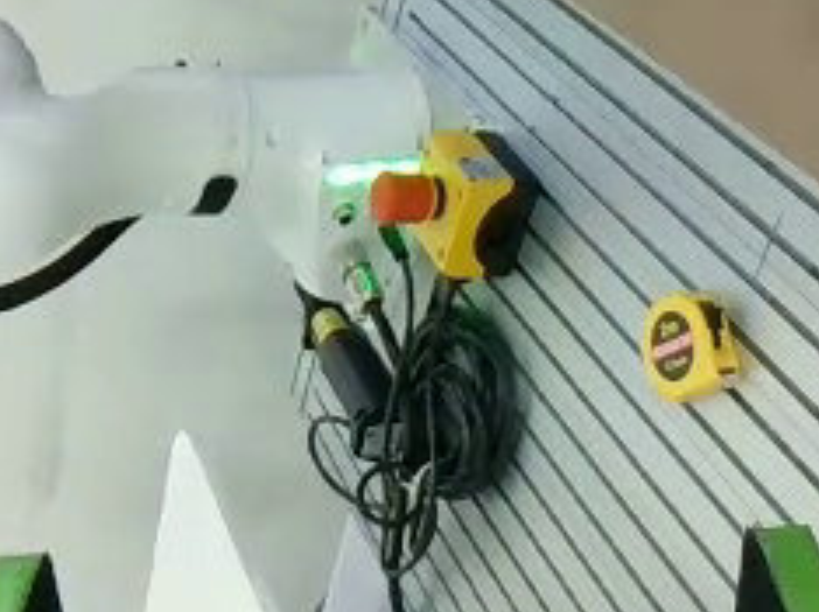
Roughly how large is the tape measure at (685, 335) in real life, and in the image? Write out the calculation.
True size ≈ 5.9 cm
Opposite edges: (672, 294), (705, 394)
Size in the image = √((705 − 672)² + (394 − 294)²) = 105 px
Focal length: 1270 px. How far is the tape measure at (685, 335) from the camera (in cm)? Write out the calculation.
Distance = focal length × true size / size in the image = 1270 × 5.9 / 105 = 71.4 cm
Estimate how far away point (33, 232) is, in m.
0.843
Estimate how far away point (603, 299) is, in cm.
79.5
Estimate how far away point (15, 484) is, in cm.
226.7
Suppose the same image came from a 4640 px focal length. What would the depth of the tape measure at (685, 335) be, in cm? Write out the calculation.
Distance = focal length × true size / size in the image = 4640 × 5.9 / 105 = 260.7 cm
